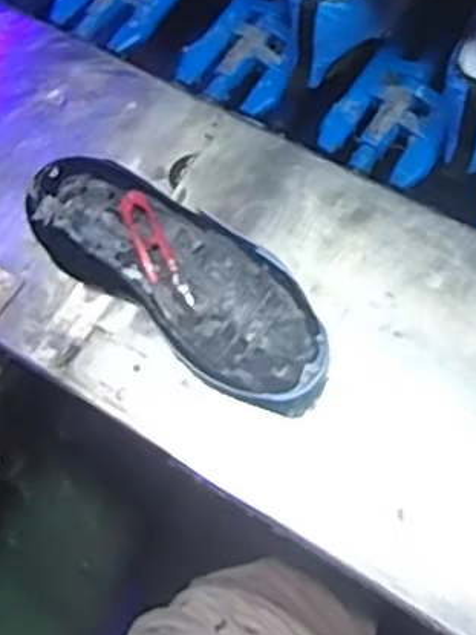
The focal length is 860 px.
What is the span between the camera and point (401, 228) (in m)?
0.605

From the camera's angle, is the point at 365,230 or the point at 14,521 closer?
the point at 365,230

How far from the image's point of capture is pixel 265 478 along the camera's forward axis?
1.905 ft

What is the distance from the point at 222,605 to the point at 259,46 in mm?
444

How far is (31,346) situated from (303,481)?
0.690 feet

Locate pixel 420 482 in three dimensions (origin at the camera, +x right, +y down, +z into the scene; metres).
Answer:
(0.116, 0.102, 0.559)

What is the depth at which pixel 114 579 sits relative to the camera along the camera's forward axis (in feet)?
4.184

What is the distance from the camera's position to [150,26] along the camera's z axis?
751 mm

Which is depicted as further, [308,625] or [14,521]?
[14,521]

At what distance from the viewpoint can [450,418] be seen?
0.563 meters

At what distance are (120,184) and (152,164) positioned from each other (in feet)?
0.120

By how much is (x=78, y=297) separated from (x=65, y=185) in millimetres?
81

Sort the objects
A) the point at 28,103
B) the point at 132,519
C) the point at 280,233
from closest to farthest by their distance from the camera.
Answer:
1. the point at 280,233
2. the point at 28,103
3. the point at 132,519

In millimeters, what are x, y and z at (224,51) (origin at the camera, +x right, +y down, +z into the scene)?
(-13, -231, 721)

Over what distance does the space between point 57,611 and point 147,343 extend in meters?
0.785

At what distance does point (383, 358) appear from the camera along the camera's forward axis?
58.2cm

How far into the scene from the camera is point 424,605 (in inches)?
21.15

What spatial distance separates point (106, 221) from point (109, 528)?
0.777 metres

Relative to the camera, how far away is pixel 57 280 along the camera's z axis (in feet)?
2.063

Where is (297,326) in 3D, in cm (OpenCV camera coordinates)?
(4.0, 0.5, 58.2)

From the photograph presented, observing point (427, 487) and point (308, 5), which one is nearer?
point (427, 487)

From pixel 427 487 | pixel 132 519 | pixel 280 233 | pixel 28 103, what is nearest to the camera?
pixel 427 487

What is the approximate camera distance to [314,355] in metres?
0.563
